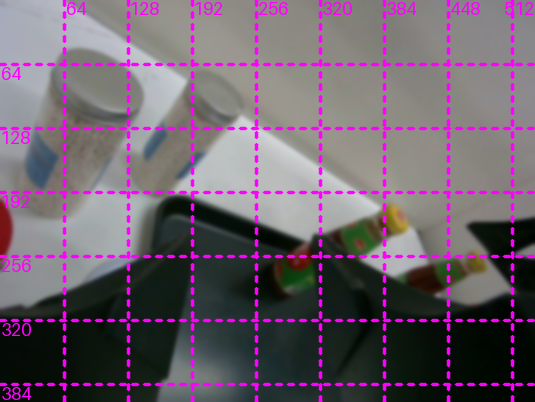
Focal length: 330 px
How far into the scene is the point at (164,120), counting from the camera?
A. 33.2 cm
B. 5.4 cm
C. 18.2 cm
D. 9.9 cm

A

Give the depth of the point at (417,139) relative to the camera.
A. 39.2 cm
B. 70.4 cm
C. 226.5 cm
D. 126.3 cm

B

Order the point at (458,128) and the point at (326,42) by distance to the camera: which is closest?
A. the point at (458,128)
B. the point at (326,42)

B

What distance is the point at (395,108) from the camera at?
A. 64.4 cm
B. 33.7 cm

A

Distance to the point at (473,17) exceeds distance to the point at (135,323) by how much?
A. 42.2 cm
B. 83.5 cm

A

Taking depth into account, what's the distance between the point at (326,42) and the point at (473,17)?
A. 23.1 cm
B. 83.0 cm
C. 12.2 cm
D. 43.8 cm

A

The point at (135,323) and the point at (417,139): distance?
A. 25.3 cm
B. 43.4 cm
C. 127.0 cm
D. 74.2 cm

D

